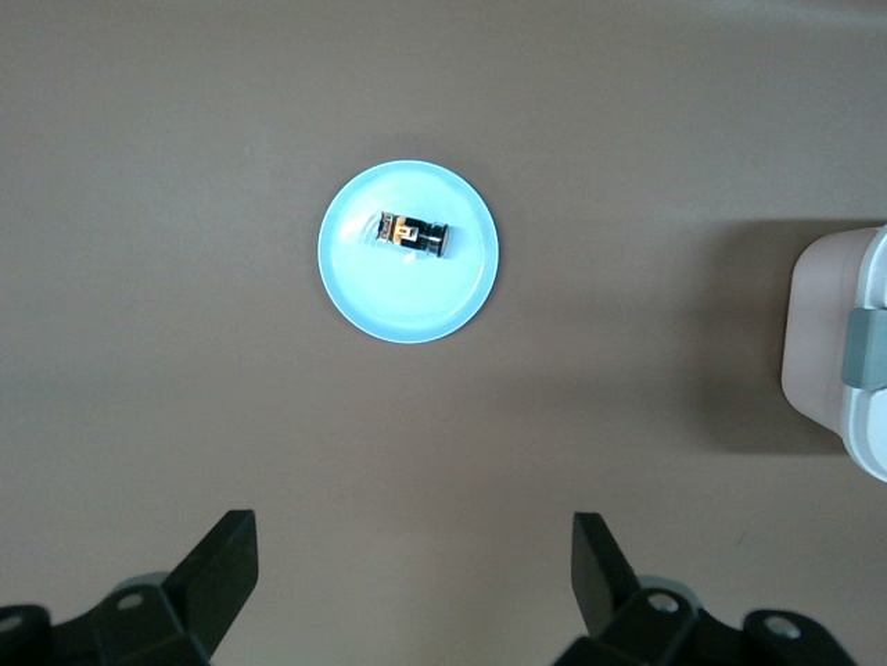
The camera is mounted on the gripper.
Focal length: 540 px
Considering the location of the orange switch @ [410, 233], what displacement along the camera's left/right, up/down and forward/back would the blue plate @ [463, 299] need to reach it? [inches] Left by 2.1 inches, up by 2.4 inches, back by 1.6 inches
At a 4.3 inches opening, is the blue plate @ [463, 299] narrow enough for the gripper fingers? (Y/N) N
